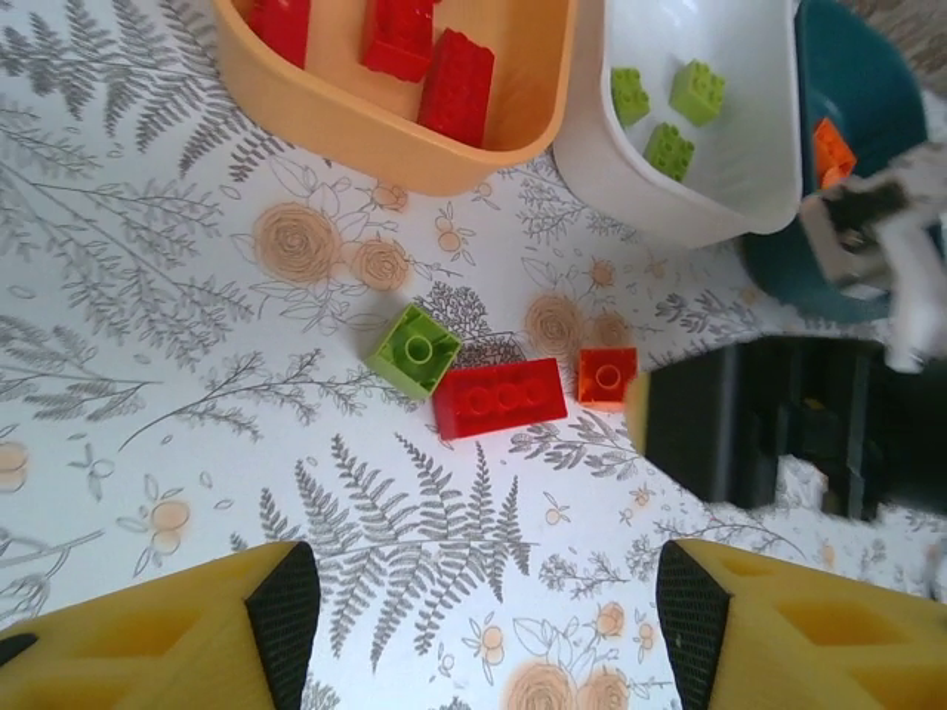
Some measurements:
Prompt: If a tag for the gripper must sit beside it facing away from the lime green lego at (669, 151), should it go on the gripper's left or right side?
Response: left

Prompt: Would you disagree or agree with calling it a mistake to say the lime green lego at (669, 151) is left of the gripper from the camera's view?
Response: agree

